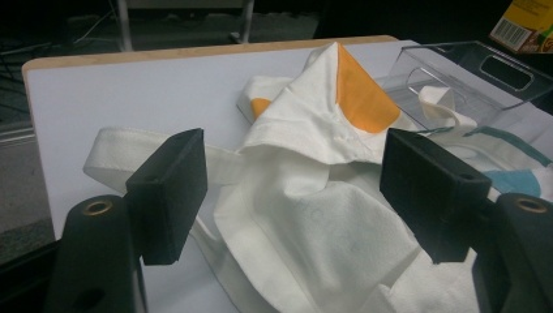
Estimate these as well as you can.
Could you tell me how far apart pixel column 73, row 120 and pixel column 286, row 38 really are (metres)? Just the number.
2.181

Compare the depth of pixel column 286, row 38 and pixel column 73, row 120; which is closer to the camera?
pixel column 73, row 120

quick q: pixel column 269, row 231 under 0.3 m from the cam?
yes

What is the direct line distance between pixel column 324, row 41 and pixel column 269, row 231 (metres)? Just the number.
0.514

